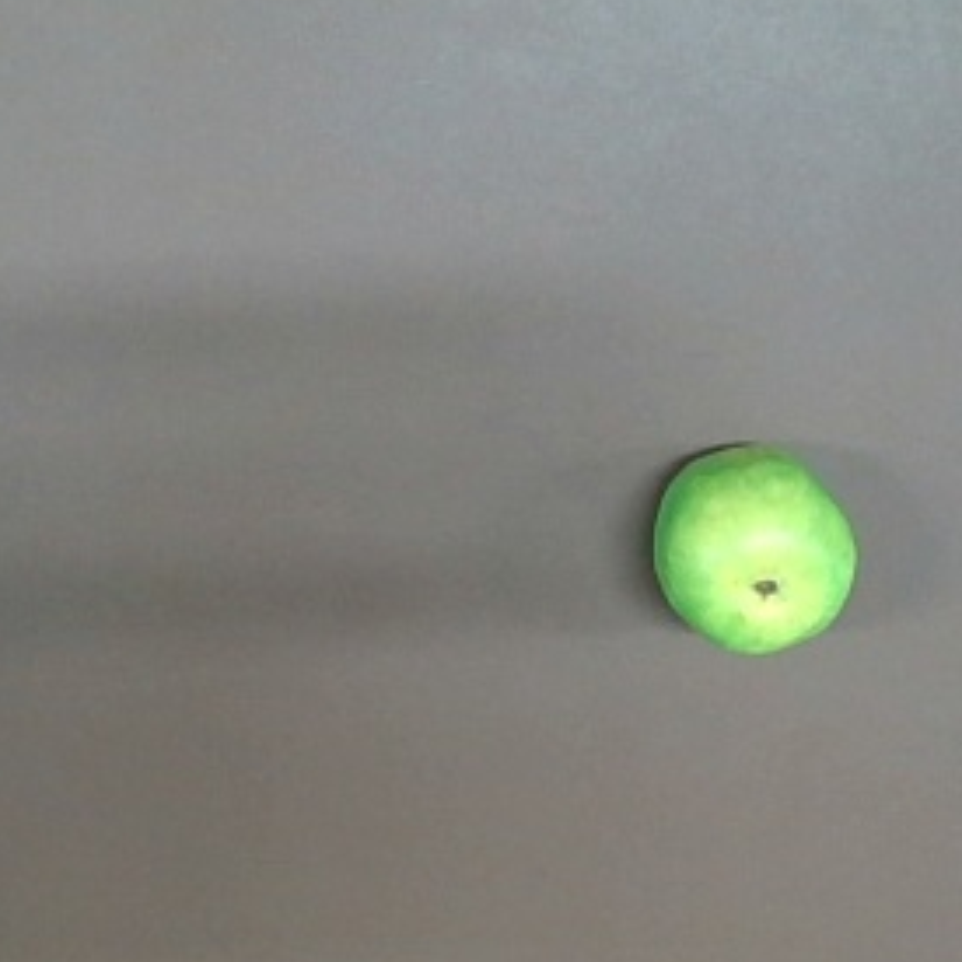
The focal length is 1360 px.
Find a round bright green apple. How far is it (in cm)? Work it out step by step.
Position in the image: (753, 540)
Edges: (678, 477), (826, 625)
Apparent size = sqrt((826 - 678)^2 + (625 - 477)^2) = 209 px
True size: about 8.1 cm
Depth = focal length * true size / apparent size = 1360 * 8.1 / 209 = 52.7 cm
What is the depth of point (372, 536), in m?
0.577
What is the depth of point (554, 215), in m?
0.533
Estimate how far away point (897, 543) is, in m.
0.575
